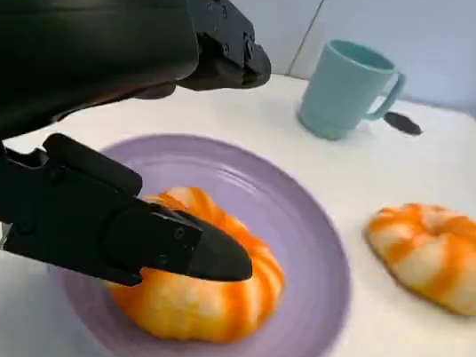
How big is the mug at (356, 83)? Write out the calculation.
Physical size ≈ 11.4 cm
Edges: (332, 140), (371, 49)
Size in the image = √((371 - 332)² + (140 - 49)²) = 99 px
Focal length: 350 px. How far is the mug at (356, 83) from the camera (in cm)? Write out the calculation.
Distance = focal length × physical size / size in the image = 350 × 11.4 / 99 = 40.3 cm
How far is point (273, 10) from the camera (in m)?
0.453
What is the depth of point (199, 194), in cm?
24.3
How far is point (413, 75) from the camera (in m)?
0.553
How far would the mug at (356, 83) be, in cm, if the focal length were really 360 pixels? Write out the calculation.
Distance = focal length × physical size / size in the image = 360 × 11.4 / 99 = 41.5 cm
